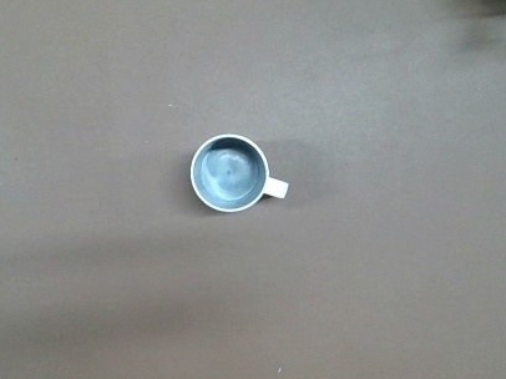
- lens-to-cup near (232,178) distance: 601 millimeters
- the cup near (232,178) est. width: 93 millimeters
